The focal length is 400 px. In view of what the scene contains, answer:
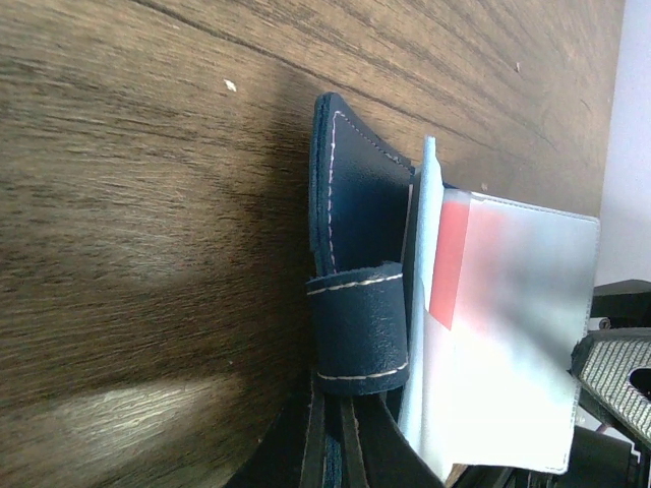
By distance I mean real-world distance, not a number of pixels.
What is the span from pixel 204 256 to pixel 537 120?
259mm

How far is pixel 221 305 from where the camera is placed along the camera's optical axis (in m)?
0.085

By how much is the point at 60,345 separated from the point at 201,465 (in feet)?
0.137

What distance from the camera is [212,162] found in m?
0.079

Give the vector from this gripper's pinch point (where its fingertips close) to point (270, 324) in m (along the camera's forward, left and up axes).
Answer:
(0.001, 0.015, 0.016)

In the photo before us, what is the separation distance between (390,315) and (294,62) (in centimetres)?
6.2

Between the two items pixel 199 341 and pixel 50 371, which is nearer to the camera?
pixel 50 371

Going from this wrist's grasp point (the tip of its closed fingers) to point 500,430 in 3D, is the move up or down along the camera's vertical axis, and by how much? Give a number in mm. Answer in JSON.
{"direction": "down", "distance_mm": 30}

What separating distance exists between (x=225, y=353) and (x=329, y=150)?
5.0 centimetres

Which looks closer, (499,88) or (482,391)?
(482,391)

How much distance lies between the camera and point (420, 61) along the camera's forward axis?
137mm

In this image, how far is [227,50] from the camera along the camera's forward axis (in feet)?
0.260

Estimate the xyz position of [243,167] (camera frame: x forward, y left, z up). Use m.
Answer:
(0.085, 0.018, 0.017)

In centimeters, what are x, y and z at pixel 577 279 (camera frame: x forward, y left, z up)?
(13.1, -8.2, -1.0)

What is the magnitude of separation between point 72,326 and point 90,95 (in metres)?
0.037

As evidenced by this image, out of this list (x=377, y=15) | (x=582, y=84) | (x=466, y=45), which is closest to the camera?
(x=377, y=15)

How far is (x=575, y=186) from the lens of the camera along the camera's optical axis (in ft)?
1.286

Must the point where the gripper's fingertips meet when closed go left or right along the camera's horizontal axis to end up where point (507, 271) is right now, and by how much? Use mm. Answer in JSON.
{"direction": "right", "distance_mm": 60}

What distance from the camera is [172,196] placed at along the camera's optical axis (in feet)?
0.242

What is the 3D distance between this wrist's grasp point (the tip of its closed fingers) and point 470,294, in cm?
6.7

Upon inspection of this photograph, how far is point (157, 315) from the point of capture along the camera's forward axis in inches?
2.91

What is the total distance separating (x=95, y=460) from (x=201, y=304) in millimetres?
32

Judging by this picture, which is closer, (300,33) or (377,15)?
(300,33)

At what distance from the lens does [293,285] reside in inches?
3.97

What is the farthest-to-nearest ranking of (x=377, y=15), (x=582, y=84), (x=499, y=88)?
(x=582, y=84) → (x=499, y=88) → (x=377, y=15)

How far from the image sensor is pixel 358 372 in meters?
0.075

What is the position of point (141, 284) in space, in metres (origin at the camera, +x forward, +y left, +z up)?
(0.071, 0.034, -0.007)
